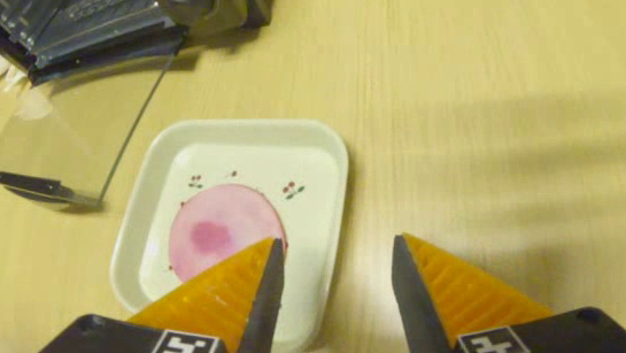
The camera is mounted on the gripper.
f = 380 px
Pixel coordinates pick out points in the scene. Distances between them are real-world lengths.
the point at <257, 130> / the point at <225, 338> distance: 0.153 m
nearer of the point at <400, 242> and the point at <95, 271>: the point at <400, 242>
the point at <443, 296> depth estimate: 0.104 m
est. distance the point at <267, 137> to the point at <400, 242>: 0.113 m
